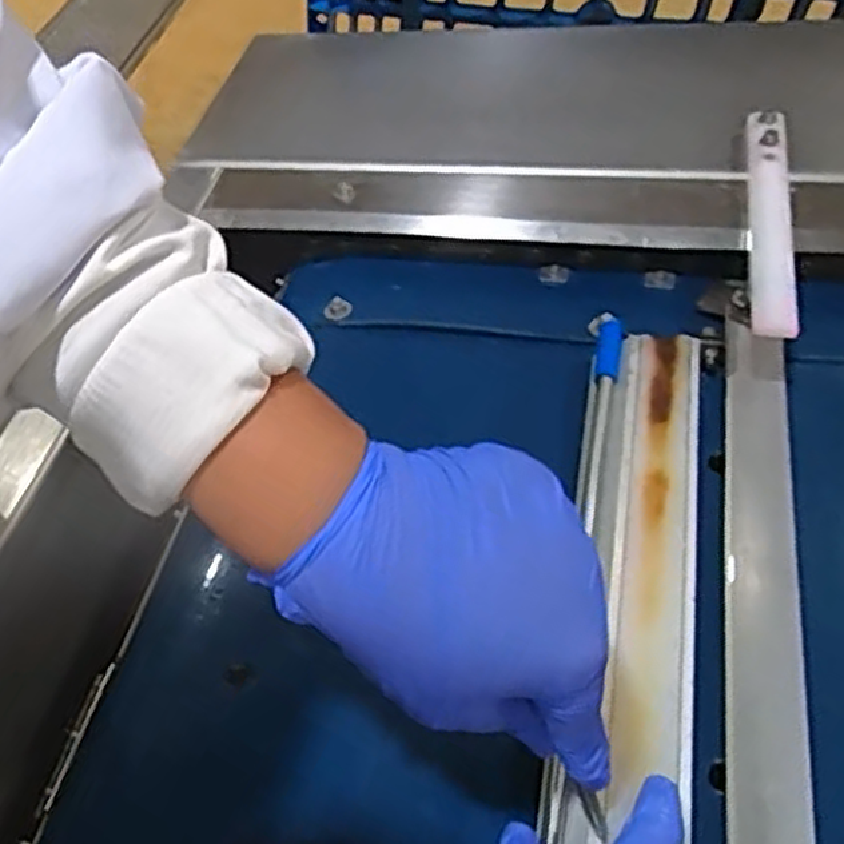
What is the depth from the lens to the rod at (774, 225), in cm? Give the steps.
Edges: (763, 111), (775, 339)
True size parallel to the image plane: about 12.9 cm
Size in the image = sqrt((775 - 763)^2 + (339 - 111)^2) = 228 px
Focal length: about 930 px
Depth = focal length * true size / size in the image = 930 * 12.9 / 228 = 52.6 cm
